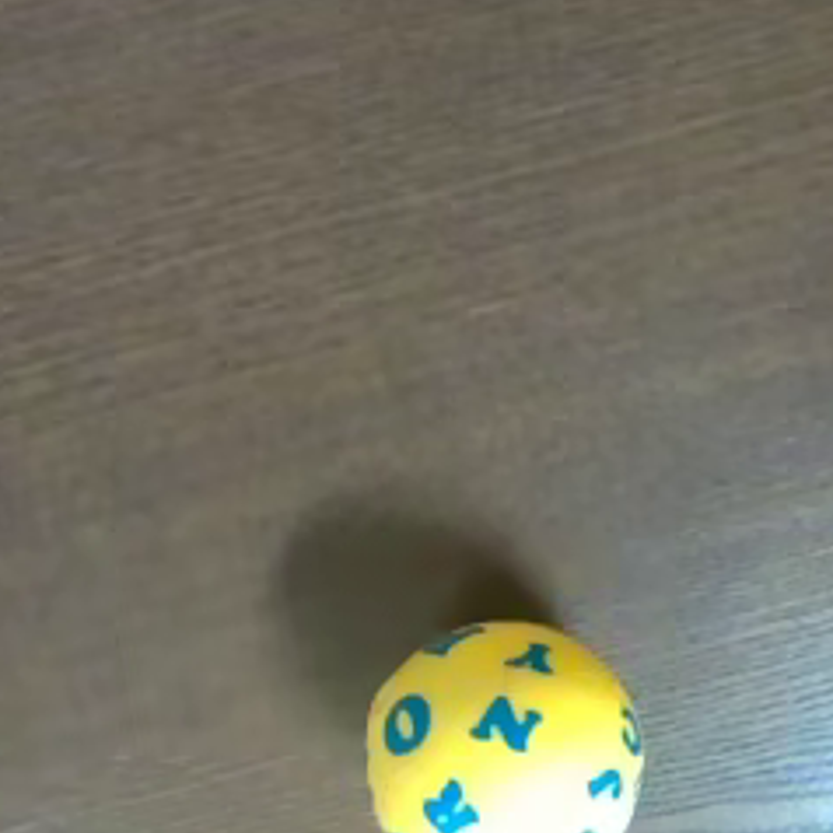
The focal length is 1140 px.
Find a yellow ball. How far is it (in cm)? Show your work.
Location: (505, 733)
Opposite edges: (369, 763), (642, 763)
Apparent size = 642 − 369 = 273 px
Real size ≈ 6.2 cm
Depth = focal length × real size / apparent size = 1140 × 6.2 / 273 = 25.9 cm
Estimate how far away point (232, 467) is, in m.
0.295
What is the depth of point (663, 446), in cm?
30.3
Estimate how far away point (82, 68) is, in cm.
28.1
